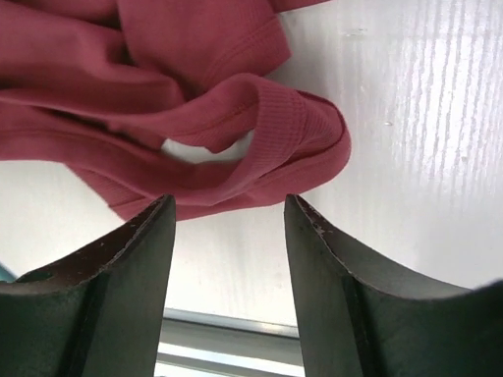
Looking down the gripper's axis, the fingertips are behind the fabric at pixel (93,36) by 2.8 in.
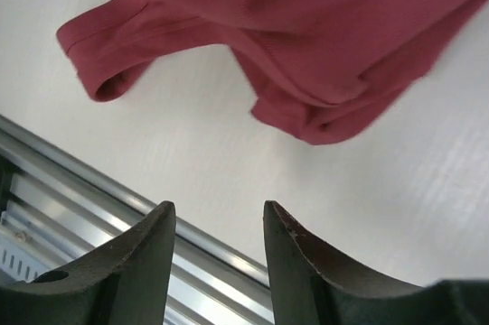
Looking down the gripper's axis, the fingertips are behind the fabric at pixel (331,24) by 3.9 in.
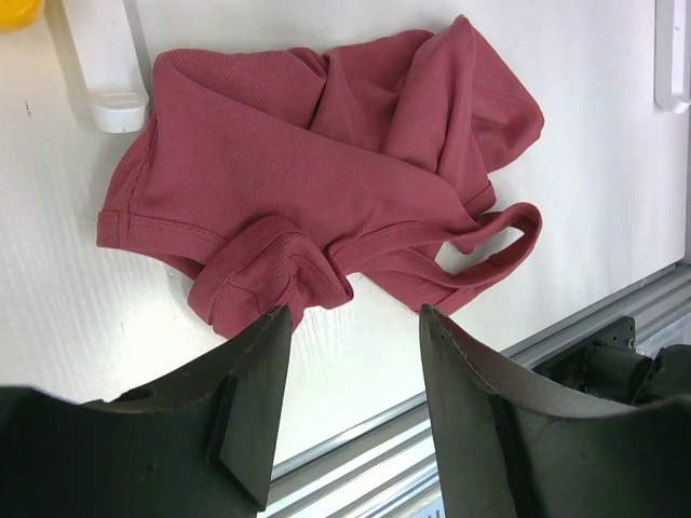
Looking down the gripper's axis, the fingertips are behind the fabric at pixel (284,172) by 4.8 in.
